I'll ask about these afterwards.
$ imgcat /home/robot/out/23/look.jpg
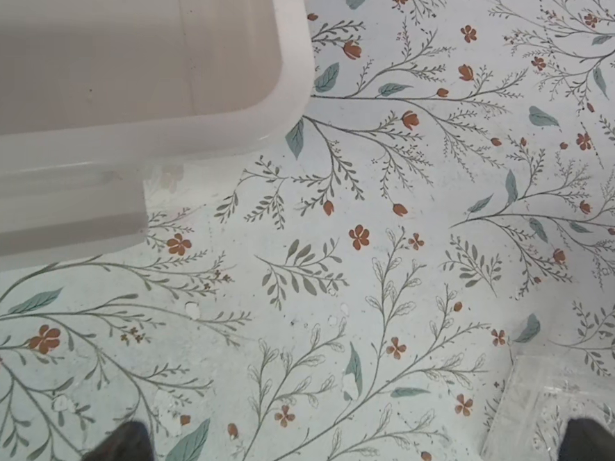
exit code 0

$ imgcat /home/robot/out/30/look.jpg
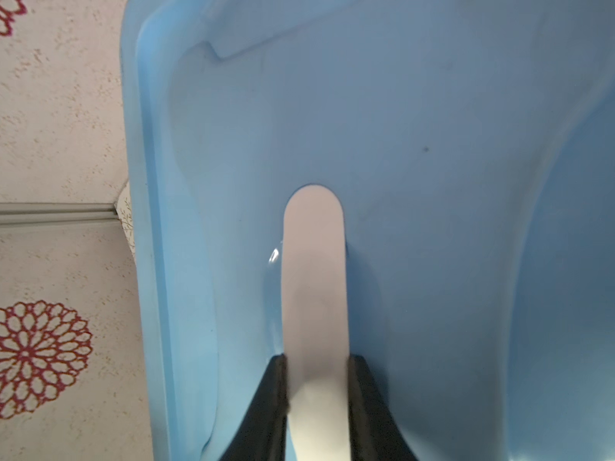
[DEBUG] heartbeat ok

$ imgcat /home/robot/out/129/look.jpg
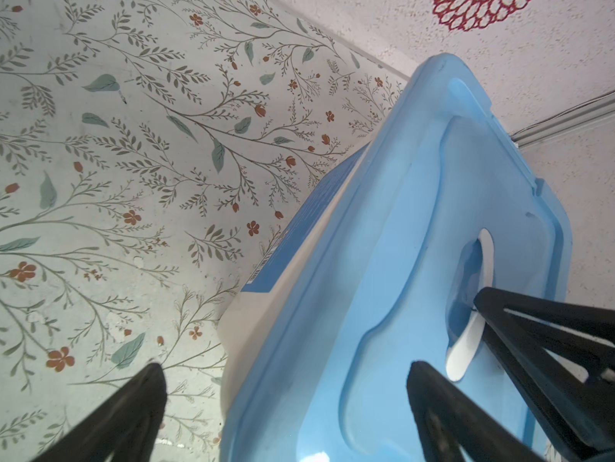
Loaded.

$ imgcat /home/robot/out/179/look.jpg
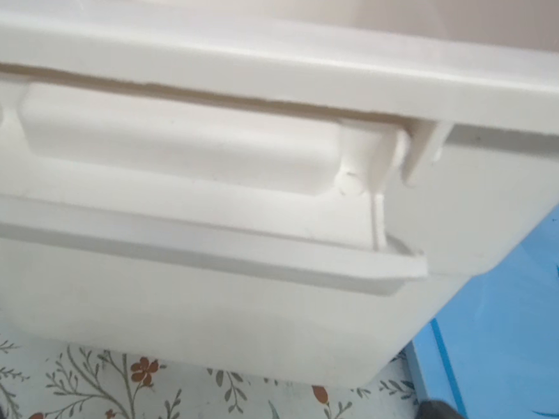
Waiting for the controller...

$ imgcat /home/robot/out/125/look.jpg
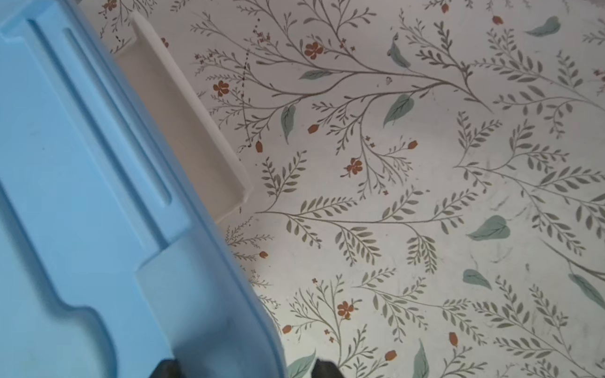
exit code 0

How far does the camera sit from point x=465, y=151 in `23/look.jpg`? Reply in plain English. The depth is 0.381 m.
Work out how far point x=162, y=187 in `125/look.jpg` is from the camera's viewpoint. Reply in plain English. Approximately 0.094 m.
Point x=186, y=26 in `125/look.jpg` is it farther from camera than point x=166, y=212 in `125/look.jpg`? yes
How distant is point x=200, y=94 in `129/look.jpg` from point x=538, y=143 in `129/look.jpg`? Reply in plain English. They're about 0.855 m apart.
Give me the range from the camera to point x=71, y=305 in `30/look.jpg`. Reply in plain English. Estimated at 0.523 m.
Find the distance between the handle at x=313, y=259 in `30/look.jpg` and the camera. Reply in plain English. About 0.097 m from the camera.
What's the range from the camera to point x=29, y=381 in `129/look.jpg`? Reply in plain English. Depth: 0.196 m.
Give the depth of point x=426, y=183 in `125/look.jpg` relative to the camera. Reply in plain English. It's 0.287 m away.
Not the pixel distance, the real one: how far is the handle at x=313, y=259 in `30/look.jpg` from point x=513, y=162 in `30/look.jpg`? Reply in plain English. 0.069 m or so.
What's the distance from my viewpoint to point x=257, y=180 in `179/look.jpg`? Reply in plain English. Around 0.102 m.
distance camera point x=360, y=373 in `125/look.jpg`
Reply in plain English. Around 0.263 m.
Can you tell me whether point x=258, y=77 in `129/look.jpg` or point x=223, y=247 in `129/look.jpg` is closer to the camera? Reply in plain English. The closer one is point x=223, y=247 in `129/look.jpg`.
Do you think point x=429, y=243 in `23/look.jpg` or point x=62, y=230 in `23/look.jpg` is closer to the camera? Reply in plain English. Point x=62, y=230 in `23/look.jpg` is the nearer one.
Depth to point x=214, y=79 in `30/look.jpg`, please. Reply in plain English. Depth: 0.111 m.
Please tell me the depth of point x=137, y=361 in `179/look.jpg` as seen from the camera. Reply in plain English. Estimated at 0.209 m.
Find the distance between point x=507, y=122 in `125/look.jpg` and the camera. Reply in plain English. Depth: 0.298 m.
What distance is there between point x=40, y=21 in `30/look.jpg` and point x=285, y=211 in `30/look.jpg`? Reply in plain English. About 0.432 m, straight-line.
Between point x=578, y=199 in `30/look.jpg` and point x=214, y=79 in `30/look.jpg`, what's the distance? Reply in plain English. Looks like 0.132 m.
